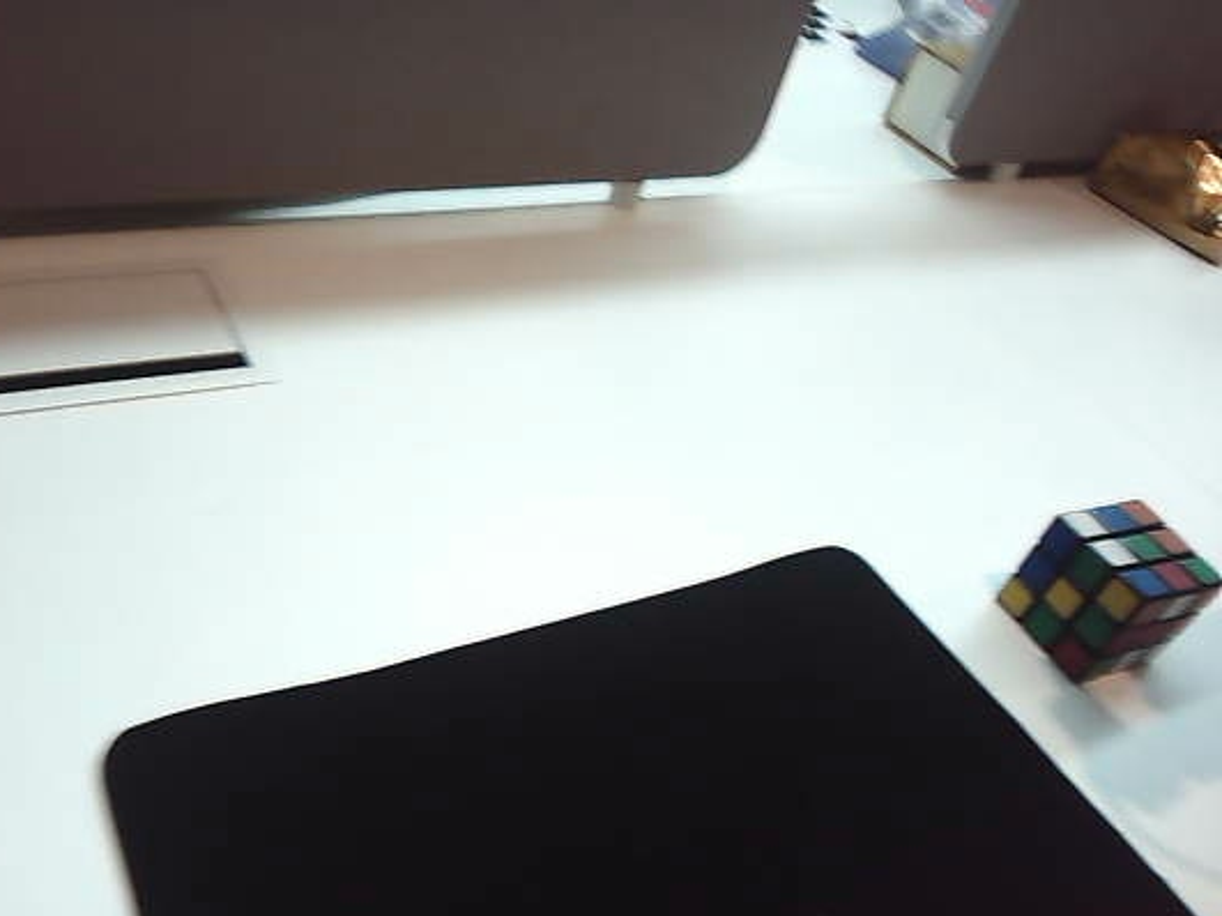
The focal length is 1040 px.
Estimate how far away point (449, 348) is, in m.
0.59
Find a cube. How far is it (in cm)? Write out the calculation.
Pixel: (1108, 588)
Endpoints: (1044, 649), (1166, 527)
Span in pixels = sqrt((1166 - 1044)**2 + (649 - 527)**2) = 173 px
Real span ~ 7.8 cm
Distance = focal length * real span / span in pixels = 1040 * 7.8 / 173 = 46.9 cm
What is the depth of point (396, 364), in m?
0.57
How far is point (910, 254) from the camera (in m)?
0.79
